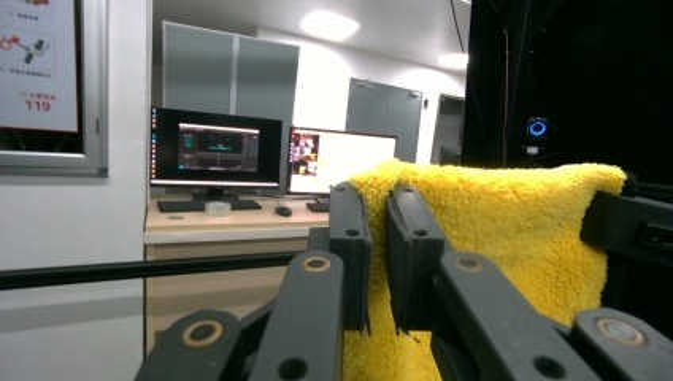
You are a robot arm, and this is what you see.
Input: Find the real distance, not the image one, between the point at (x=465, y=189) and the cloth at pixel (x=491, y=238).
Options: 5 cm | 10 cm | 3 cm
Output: 3 cm
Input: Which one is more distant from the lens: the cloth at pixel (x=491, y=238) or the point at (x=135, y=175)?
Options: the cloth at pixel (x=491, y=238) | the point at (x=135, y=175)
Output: the point at (x=135, y=175)
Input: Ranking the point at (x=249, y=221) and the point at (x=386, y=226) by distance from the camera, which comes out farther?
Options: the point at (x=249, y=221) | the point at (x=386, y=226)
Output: the point at (x=249, y=221)
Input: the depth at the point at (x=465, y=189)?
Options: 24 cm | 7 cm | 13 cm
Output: 13 cm
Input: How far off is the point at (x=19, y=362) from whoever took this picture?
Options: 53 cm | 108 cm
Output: 108 cm
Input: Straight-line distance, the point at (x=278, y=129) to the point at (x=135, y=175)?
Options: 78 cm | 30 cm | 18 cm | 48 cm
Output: 78 cm
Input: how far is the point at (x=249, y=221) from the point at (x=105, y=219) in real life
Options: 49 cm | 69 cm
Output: 49 cm
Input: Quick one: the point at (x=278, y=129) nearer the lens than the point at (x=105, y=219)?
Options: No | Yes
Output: No
